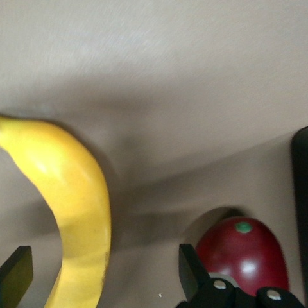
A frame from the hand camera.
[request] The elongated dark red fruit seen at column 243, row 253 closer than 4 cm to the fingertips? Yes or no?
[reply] No.
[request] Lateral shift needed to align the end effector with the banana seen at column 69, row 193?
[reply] Left 0.021 m.
